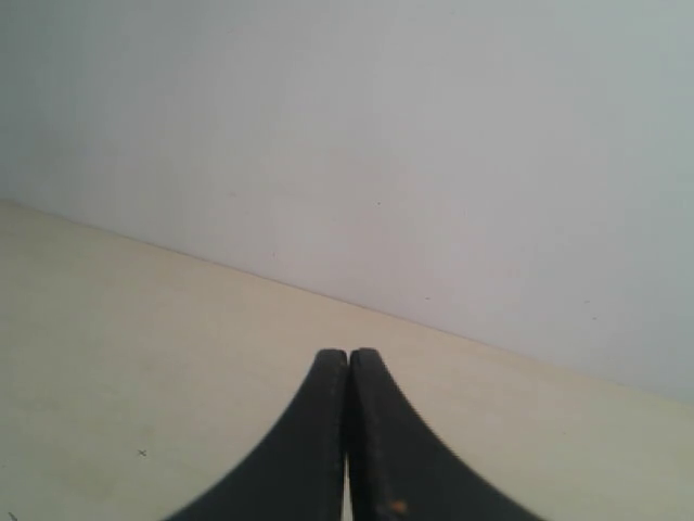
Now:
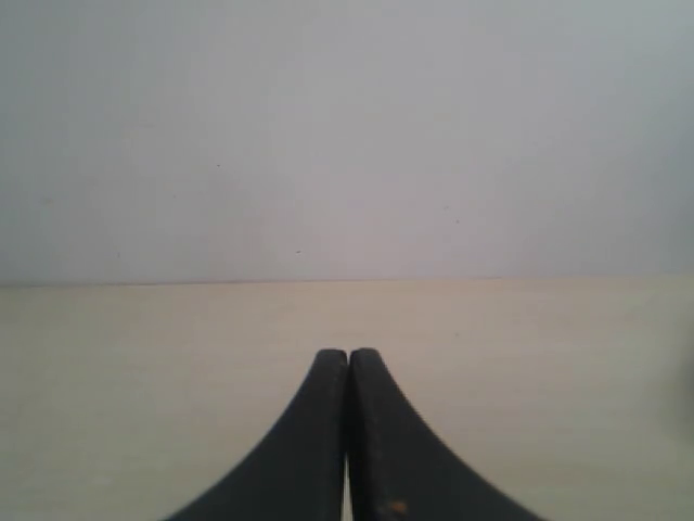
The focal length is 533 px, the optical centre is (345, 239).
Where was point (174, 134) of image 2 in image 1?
[352, 168]
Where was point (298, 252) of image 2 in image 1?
[429, 299]
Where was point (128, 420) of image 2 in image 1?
[260, 413]
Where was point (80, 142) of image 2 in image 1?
[274, 155]
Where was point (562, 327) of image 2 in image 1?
[674, 461]
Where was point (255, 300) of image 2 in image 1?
[380, 331]
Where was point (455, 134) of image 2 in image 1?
[618, 237]
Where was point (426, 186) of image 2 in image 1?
[572, 276]
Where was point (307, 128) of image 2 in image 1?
[471, 194]
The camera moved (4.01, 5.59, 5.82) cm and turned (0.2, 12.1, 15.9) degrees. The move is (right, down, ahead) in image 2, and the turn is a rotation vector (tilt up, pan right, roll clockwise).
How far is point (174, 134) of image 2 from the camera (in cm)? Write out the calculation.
Match in image 1: (352, 168)
Lens distortion: small
Corrected for the turn = (352, 168) rotated by (-0.2, -12.1, -15.9) degrees = (219, 185)
Shift in y = 185 − 134 = 51 px
Pixels from centre = 185 − 239 = -54 px
Depth = (focal length × move down − pixels from centre × move ahead) / shift = (533 × 5.59 − (-54) × 5.82) / 51 = (2979.47 − (-314.28)) / 51 = 3293.75 / 51 = 64.6 cm
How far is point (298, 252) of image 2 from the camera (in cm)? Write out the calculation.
Match in image 1: (429, 299)
Lens distortion: small
Corrected for the turn = (429, 299) rotated by (-0.2, -12.1, -15.9) degrees = (330, 290)
Shift in y = 290 − 252 = 38 px
Pixels from centre = 290 − 239 = 51 px
Depth = (focal length × move down − pixels from centre × move ahead) / shift = (533 × 5.59 − 51 × 5.82) / 38 = (2979.47 − 296.82) / 38 = 2682.65 / 38 = 70.6 cm
